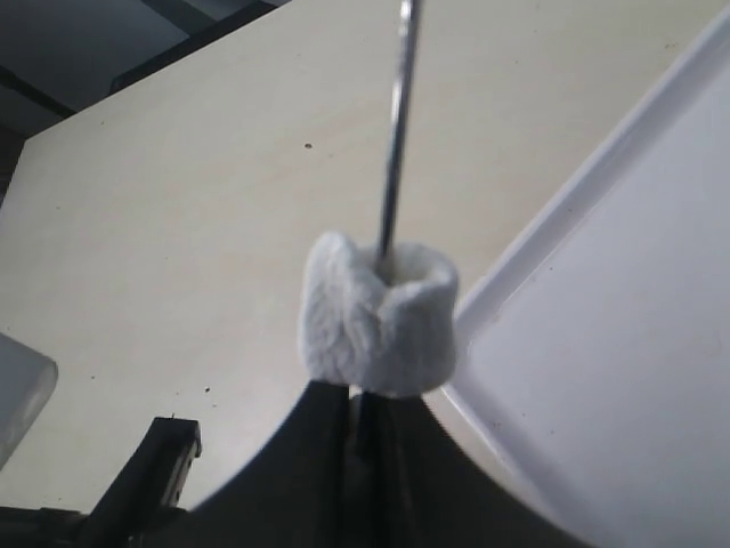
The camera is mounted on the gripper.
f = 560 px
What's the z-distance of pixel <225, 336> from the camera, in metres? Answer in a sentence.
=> The range from the camera to pixel <225, 336> is 0.440 m.
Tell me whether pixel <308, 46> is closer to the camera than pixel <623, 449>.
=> No
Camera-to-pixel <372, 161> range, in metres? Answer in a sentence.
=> In this image, the depth of pixel <372, 161> is roughly 0.407 m.
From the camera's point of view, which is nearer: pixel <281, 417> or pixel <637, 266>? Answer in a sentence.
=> Out of pixel <281, 417> and pixel <637, 266>, closest to the camera is pixel <637, 266>.
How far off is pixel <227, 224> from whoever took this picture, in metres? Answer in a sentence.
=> In this image, the depth of pixel <227, 224> is roughly 0.491 m.
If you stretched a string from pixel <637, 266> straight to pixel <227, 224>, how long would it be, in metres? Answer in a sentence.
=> The segment joining pixel <637, 266> and pixel <227, 224> has a length of 0.335 m.
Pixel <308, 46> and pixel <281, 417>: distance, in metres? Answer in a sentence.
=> Between pixel <308, 46> and pixel <281, 417>, the distance is 0.324 m.
